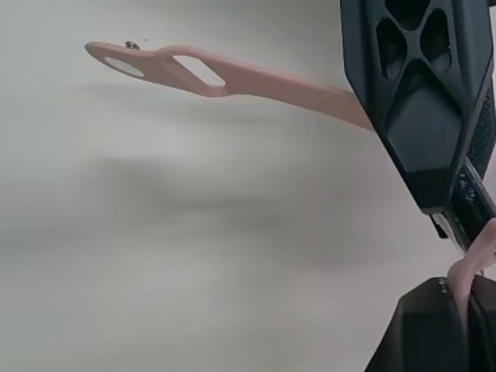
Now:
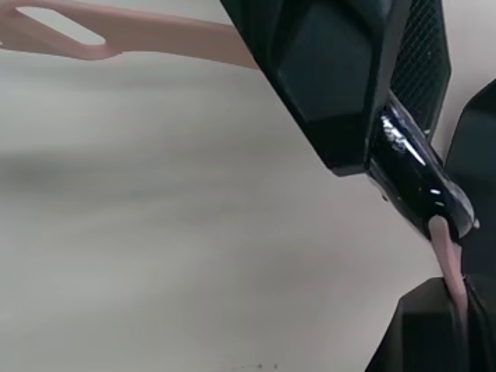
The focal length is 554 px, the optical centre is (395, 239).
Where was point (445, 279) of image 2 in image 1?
on the gripper
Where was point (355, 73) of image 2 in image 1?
moved
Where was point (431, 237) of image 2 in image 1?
moved
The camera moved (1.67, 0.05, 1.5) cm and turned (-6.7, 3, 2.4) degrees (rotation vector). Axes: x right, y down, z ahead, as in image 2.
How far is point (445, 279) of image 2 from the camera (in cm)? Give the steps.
Match in image 1: it moves with the camera, so can't triangulate
Depth by eye ≈ 8.6 cm
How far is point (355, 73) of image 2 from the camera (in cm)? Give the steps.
Match in image 1: it moved, so can't triangulate
Depth by eye ≈ 7.5 cm
